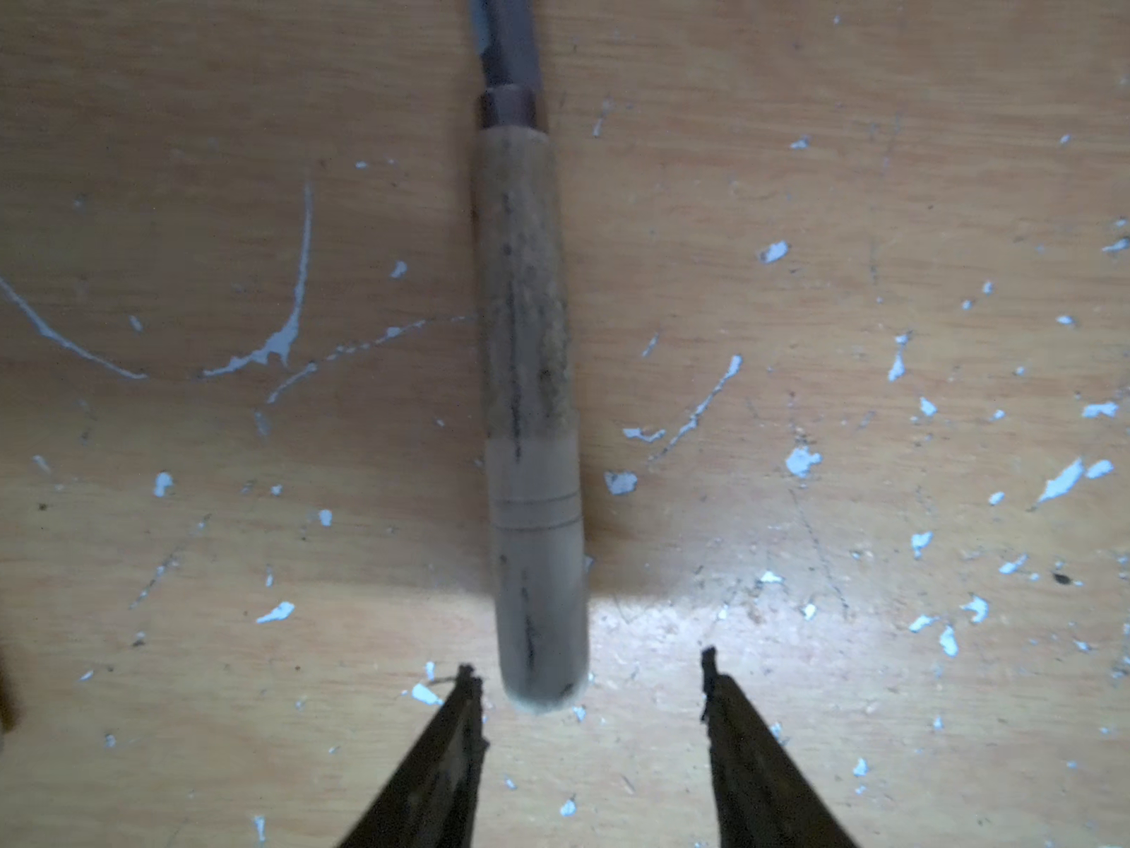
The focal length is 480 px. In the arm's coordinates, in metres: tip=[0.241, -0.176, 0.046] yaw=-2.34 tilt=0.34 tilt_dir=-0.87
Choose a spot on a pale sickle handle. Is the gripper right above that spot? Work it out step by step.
Pale sickle handle: pixel (528, 410)
Spot straight below the gripper: (581, 623)
Offset right in the image ≈ -0.013 m
Offset up in the image ≈ 0.052 m
Image right, in the arm's axes = (cos(yaw), sin(yaw)) = (cos(-2.34), sin(-2.34)) = (-0.696, -0.718)
Image up, in the arm's axes = (-sin(yaw), cos(yaw)) = (0.718, -0.696)
Move = offset right × image right + offset up × image up = -0.013 × (-0.696, -0.718) + 0.052 × (0.718, -0.696) = (0.046, -0.027) m
Target = tip + move = (0.241, -0.176) + (0.046, -0.027) = (0.287, -0.203) m
Distance to move = √(0.046² + (-0.027)²) = 0.053 m
Lined up (within 0.02 m)? 0.053 ≥ 0.02, so no
